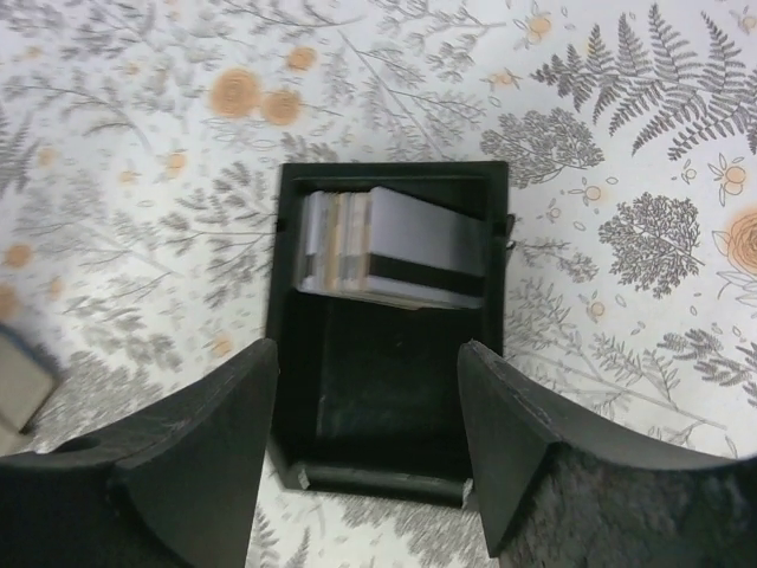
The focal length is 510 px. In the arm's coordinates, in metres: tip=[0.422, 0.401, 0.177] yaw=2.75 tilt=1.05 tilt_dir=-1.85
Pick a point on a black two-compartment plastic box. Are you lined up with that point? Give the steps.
Black two-compartment plastic box: pixel (366, 431)
Where the gripper would land if lowered vertically: (426, 364)
Gap right in the image ≈ -0.039 m
Gap up in the image ≈ -0.042 m
Image right, in the arm's axes = (cos(yaw), sin(yaw)) = (cos(2.75), sin(2.75)) = (-0.924, 0.382)
Image up, in the arm's axes = (-sin(yaw), cos(yaw)) = (-0.382, -0.924)
Move = gap right × image right + gap up × image up = -0.039 × (-0.924, 0.382) + (-0.042) × (-0.382, -0.924) = (0.052, 0.024) m
Target = tip + move = (0.422, 0.401) + (0.052, 0.024) = (0.474, 0.425) m
Distance to move = √(0.052² + 0.024²) = 0.057 m
Lined up (within 0.02 m)? 0.057 ≥ 0.02, so no
